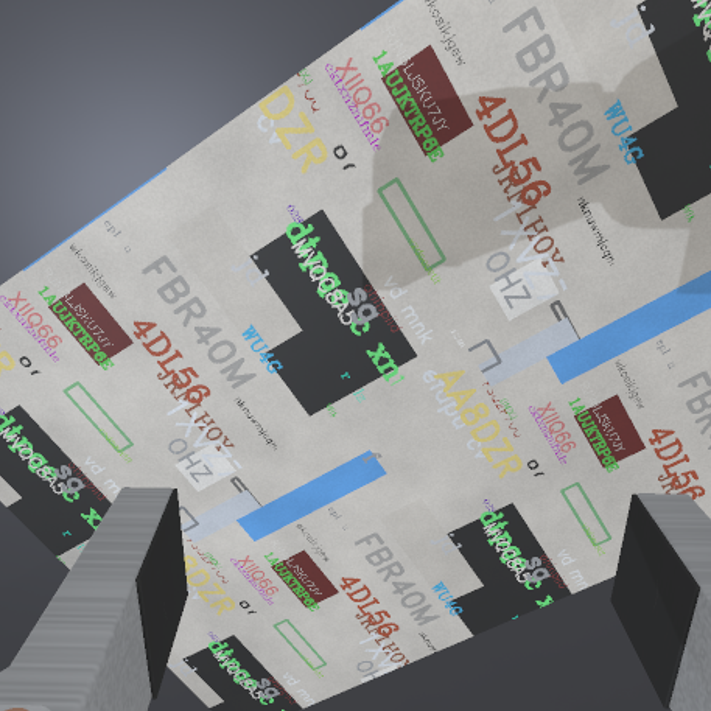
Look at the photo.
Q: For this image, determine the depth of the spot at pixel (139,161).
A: Approx. 201 millimeters
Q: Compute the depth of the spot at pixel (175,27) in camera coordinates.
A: Approx. 187 millimeters
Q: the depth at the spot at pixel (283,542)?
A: Approx. 258 millimeters
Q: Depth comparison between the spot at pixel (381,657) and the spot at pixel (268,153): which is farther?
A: The spot at pixel (381,657)
